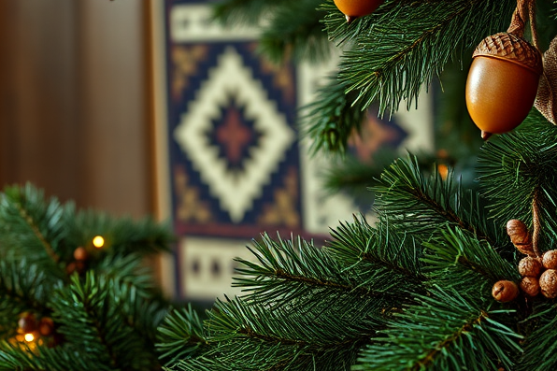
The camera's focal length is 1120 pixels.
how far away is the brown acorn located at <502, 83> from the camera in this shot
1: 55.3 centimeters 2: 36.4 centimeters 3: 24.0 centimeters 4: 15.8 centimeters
1
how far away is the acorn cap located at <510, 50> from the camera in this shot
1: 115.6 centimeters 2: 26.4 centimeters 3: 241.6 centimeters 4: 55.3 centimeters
4
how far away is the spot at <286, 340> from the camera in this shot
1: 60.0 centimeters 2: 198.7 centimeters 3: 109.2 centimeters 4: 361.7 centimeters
1
